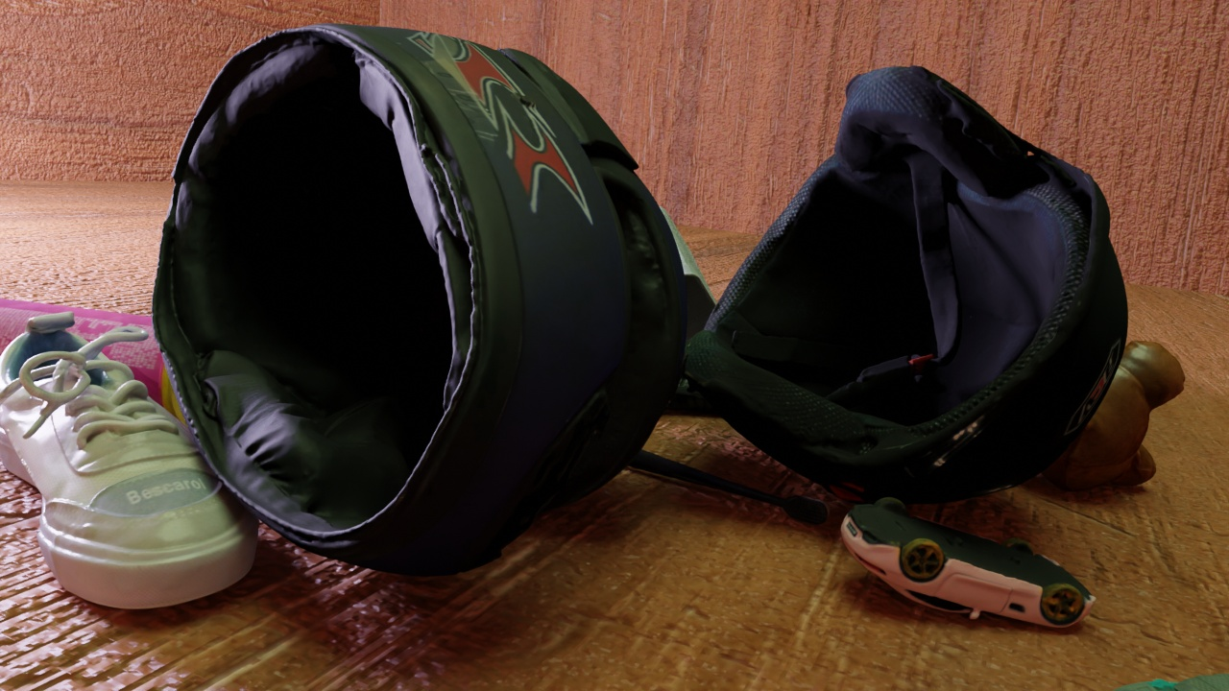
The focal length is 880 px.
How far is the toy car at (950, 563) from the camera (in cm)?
42.8
